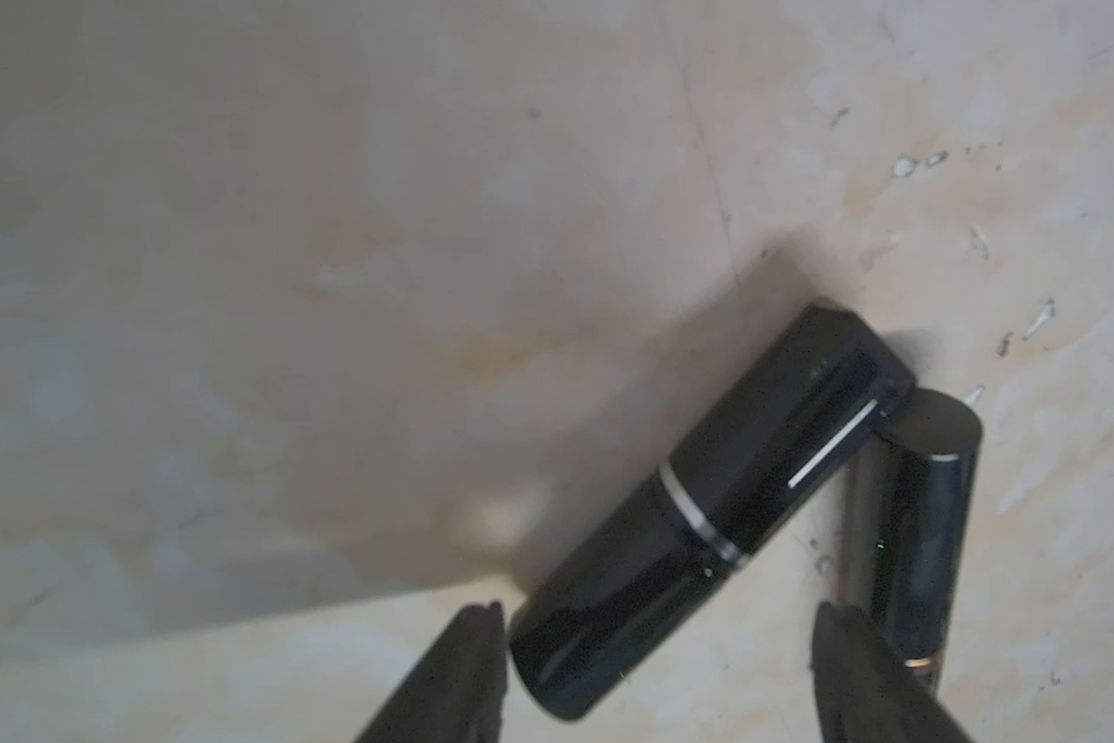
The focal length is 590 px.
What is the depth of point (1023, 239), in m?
0.106
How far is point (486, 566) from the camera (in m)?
0.101
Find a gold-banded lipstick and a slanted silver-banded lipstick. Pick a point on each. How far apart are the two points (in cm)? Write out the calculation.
Gold-banded lipstick: pixel (915, 531), depth ≈ 10.5 cm
Slanted silver-banded lipstick: pixel (720, 505), depth ≈ 9.2 cm
Gap across the image ≈ 3.7 cm
Depth gap = 10.5 − 9.2 = 1.3 cm
Distance = √(gap across the image² + depth gap²) = √(3.7² + 1.3²) = 3.9 cm
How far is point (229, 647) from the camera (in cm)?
9.3
